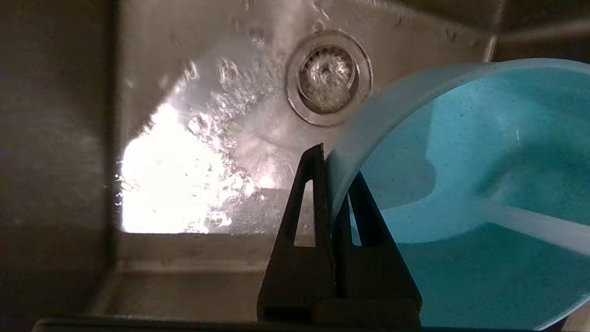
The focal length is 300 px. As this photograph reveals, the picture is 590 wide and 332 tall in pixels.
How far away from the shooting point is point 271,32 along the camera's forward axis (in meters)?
0.357

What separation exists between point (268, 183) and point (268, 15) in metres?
0.212

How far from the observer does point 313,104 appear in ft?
1.330

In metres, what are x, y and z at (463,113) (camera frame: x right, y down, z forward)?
(0.081, -0.028, 0.143)

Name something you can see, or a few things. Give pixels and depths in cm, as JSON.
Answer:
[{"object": "light blue bowl", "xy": [480, 184], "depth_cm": 16.7}, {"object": "drain strainer", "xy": [327, 76], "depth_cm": 39.9}]

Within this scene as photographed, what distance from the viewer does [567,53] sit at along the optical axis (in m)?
0.363

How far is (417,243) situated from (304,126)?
26.5 cm

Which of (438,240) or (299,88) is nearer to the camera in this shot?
(438,240)

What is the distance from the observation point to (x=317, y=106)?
1.338 ft

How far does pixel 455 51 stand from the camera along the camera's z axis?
1.461ft

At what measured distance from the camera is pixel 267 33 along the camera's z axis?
1.169ft

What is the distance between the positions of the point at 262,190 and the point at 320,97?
150 mm

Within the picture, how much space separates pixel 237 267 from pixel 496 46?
1.634ft

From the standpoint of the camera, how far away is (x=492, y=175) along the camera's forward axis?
16.3cm

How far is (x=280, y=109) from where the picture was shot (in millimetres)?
393

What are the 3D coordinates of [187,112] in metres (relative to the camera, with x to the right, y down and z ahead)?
(-0.130, -0.069, 0.359)

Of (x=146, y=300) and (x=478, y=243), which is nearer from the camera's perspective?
(x=478, y=243)

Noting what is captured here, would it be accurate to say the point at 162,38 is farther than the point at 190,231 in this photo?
No
